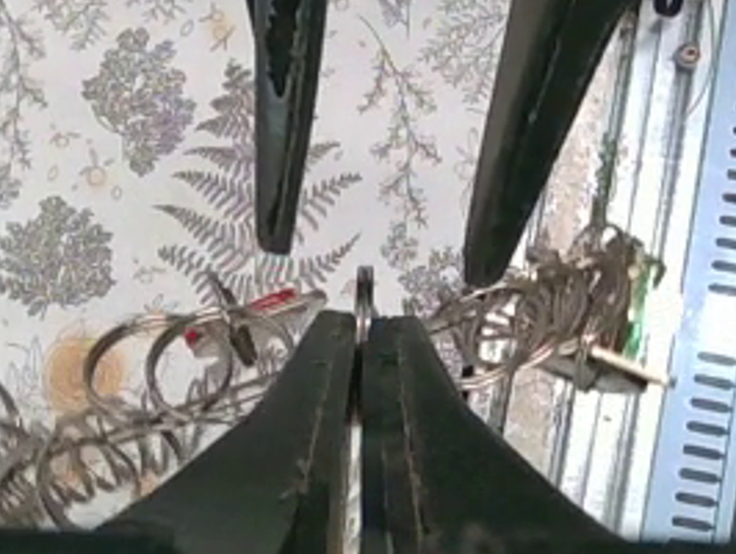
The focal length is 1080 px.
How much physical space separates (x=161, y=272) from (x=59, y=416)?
85mm

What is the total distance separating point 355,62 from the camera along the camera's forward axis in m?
0.535

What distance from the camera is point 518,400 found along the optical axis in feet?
1.690

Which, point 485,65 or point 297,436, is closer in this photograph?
point 297,436

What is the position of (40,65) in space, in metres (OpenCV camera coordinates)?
(-0.168, -0.109, 0.547)

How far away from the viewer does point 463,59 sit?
1.742 ft

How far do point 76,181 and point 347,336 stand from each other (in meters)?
0.438

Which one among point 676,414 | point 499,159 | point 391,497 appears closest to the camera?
point 391,497

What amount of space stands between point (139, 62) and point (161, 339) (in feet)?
0.462

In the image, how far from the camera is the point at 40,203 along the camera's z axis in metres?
0.540

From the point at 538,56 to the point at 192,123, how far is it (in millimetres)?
422

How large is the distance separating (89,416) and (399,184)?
18.7 centimetres

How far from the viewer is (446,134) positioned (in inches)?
20.80

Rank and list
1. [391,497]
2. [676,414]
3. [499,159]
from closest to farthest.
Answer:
[391,497] → [499,159] → [676,414]

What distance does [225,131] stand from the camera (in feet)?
1.760

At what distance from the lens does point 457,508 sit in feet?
0.267

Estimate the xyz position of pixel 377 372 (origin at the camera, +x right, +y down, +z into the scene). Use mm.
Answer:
(1, 10, 116)

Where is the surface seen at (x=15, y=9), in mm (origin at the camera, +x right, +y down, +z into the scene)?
(-183, -139, 550)

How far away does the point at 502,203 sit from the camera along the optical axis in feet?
0.478

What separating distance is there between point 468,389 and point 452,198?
0.310ft

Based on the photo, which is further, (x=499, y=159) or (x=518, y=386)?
(x=518, y=386)

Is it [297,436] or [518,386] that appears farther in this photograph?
[518,386]

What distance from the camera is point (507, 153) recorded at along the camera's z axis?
142 millimetres
